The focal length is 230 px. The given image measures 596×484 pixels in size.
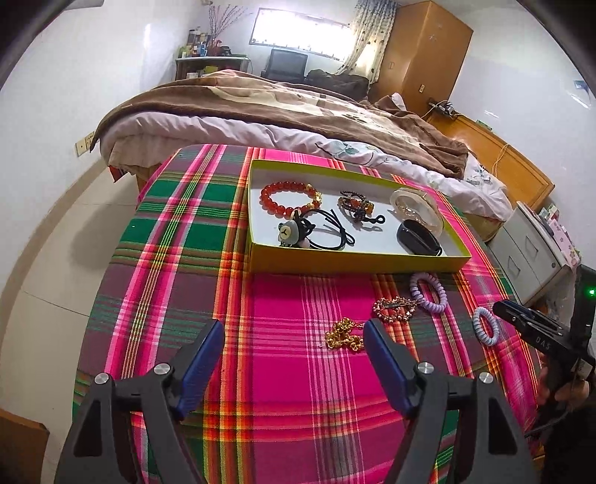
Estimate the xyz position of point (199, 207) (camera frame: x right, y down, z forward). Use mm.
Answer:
(-104, -57, 229)

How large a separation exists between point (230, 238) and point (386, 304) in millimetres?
158

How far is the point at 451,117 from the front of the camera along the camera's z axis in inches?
54.73

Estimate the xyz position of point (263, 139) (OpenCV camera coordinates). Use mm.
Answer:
(-89, -338, 573)

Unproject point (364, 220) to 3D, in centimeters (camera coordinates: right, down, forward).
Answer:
(8.3, -4.8, 26.5)

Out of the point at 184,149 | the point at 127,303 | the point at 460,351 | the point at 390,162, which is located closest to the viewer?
the point at 127,303

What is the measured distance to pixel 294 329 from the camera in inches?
6.54

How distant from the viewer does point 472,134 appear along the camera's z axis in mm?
1219

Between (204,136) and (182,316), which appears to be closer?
(182,316)

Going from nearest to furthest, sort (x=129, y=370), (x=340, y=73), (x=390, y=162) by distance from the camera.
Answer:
(x=129, y=370), (x=390, y=162), (x=340, y=73)

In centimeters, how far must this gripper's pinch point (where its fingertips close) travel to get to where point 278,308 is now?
4.6

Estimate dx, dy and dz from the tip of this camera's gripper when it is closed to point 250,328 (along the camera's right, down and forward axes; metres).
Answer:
(-0.032, 0.014, 0.027)

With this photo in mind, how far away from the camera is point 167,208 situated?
0.218 meters

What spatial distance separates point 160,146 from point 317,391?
69.9 centimetres

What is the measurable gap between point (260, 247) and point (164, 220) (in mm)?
120

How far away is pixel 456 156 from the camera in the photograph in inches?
40.26

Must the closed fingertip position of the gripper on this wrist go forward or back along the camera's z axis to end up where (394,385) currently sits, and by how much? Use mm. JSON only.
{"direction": "back", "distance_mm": 58}

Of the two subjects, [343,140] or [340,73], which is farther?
[340,73]

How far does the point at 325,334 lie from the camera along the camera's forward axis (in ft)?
0.548

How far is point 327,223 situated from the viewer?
0.254 metres

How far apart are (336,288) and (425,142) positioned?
147.0 cm

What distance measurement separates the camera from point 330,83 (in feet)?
6.044

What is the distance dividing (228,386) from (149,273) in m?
0.112

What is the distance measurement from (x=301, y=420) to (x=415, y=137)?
5.454ft

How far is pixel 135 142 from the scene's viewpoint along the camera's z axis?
1.602ft

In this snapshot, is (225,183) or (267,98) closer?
(225,183)

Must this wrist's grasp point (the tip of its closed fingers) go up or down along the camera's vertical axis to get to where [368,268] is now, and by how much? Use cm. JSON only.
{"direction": "up", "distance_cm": 2.7}
